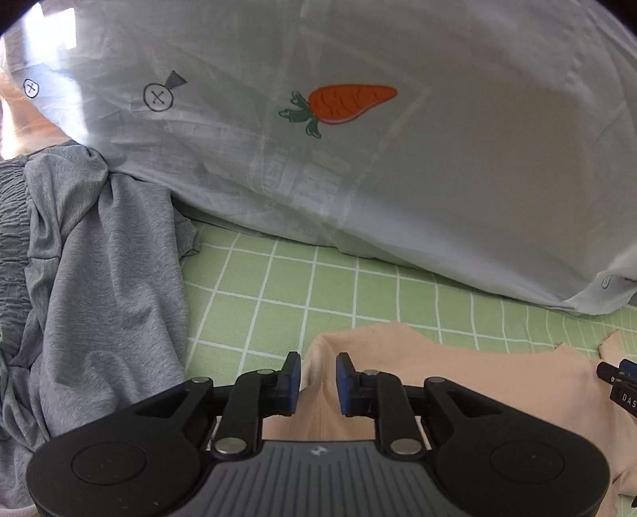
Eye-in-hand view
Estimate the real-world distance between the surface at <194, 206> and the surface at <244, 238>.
approximately 0.058 m
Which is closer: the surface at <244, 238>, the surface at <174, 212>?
the surface at <174, 212>
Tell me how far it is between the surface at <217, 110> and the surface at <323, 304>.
approximately 0.171 m
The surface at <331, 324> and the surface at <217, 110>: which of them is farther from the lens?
the surface at <331, 324>
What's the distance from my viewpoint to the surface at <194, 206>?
approximately 0.255 m
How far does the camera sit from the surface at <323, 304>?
approximately 0.240 m
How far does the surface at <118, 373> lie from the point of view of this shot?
approximately 0.158 m
